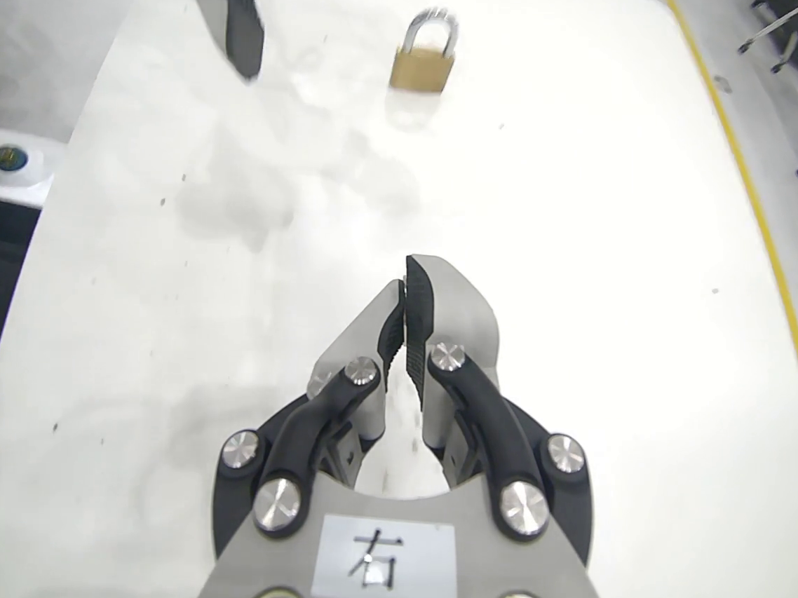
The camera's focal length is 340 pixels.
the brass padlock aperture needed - 40 millimeters.
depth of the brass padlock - 254 millimeters.
